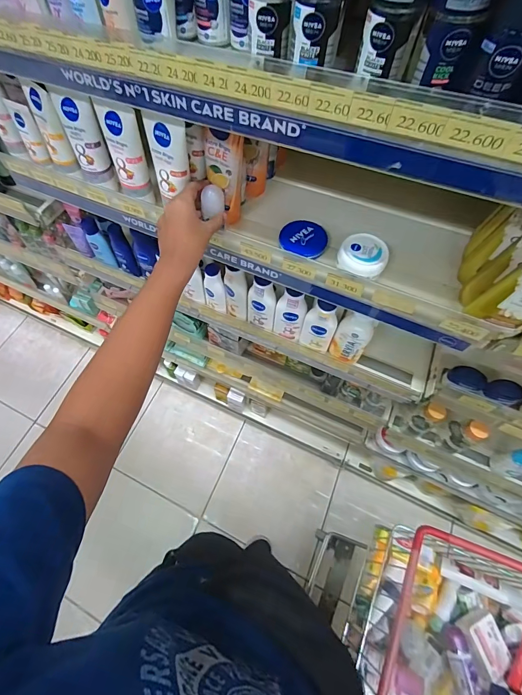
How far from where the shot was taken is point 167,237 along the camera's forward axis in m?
0.459

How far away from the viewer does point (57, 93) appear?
1.513 ft

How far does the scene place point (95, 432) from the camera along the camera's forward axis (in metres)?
0.349

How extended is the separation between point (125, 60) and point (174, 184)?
0.174 meters

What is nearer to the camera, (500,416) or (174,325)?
(500,416)

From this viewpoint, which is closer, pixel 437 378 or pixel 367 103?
pixel 367 103

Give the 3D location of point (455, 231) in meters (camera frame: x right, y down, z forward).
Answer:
(0.311, -0.191, 0.592)

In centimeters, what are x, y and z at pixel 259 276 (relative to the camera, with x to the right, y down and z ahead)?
(-0.6, -12.2, 59.2)

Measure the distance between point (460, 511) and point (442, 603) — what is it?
0.526 m

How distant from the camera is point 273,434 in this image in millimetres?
1423

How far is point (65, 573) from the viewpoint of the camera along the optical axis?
0.276m

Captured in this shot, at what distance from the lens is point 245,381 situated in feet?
3.926

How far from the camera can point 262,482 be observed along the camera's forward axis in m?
1.437

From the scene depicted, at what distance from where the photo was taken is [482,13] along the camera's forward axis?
232 mm

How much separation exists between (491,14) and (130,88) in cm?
33.5

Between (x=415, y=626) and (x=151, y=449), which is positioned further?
(x=151, y=449)

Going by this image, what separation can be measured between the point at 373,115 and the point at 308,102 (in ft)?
0.192

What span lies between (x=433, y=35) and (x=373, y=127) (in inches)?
2.81

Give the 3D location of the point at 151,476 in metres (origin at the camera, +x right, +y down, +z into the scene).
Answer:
(-0.458, 0.523, 1.490)

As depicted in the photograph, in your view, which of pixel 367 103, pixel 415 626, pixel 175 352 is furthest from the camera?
pixel 175 352

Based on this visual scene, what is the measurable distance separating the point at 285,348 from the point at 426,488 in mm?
880

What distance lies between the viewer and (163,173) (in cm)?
49.2

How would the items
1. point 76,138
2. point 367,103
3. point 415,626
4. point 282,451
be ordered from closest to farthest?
1. point 367,103
2. point 76,138
3. point 415,626
4. point 282,451
